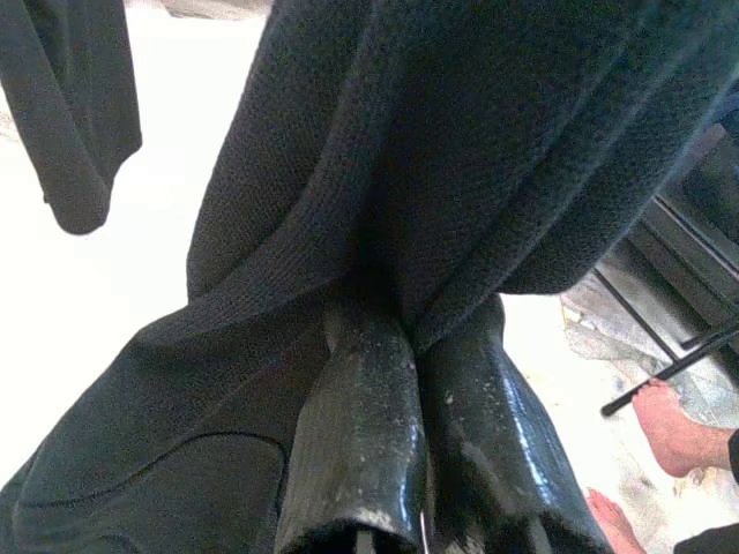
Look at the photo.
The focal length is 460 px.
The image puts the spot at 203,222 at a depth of 3.3 inches.
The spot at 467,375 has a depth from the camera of 2.4 inches.
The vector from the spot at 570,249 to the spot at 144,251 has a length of 32.4 inches.
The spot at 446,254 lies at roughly 2.6 inches from the camera.
